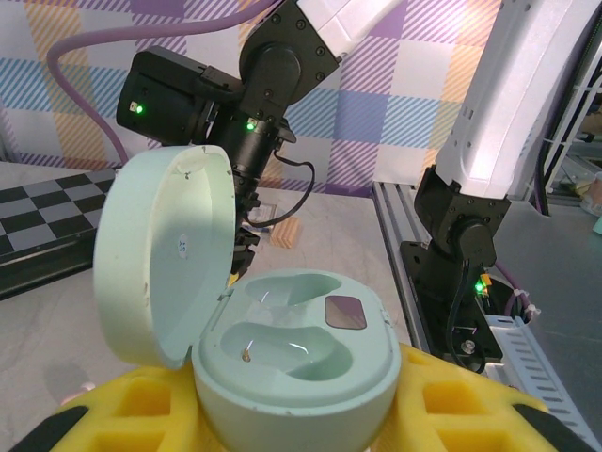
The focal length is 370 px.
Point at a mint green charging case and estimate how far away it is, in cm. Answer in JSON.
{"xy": [292, 348], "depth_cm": 7.7}
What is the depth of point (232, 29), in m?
0.601
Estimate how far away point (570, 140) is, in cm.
63.0
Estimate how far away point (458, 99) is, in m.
0.635
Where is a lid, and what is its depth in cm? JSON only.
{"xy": [151, 206], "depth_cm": 6.2}
